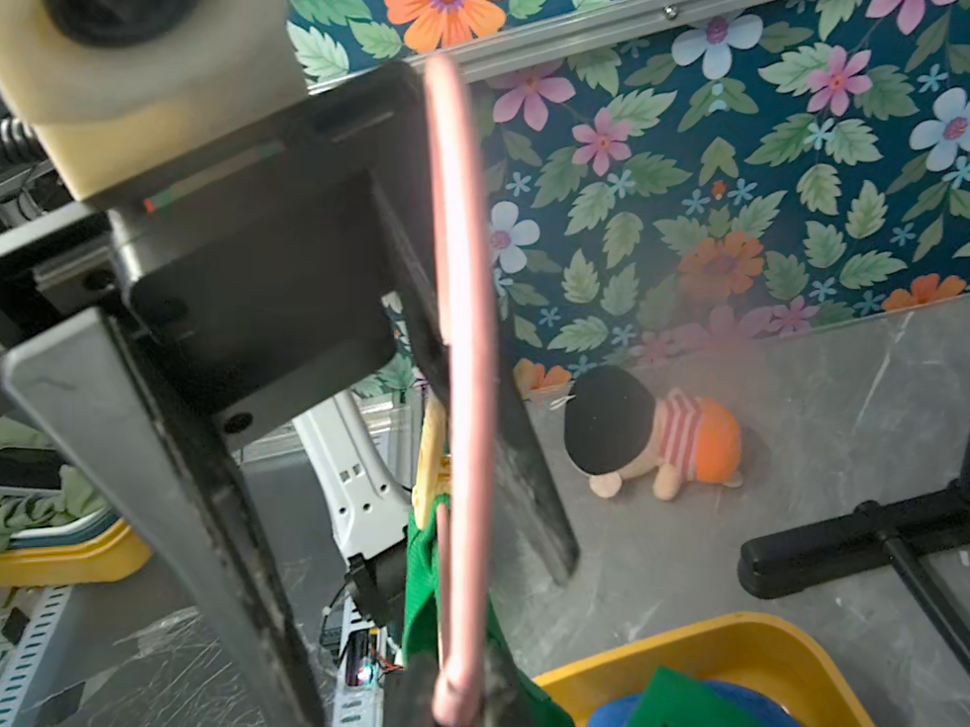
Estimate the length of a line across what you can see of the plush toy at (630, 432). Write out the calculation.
Actual size ≈ 16.7 cm
Edge pixels: (565, 430), (740, 436)
Size in pixels = √((740 − 565)² + (436 − 430)²) = 175 px
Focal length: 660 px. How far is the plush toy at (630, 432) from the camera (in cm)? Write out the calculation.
Depth = focal length × actual size / size in pixels = 660 × 16.7 / 175 = 63.0 cm
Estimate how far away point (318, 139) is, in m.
0.15
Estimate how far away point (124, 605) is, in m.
0.75
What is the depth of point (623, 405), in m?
0.68
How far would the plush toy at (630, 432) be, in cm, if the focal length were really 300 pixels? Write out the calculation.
Depth = focal length × actual size / size in pixels = 300 × 16.7 / 175 = 28.6 cm
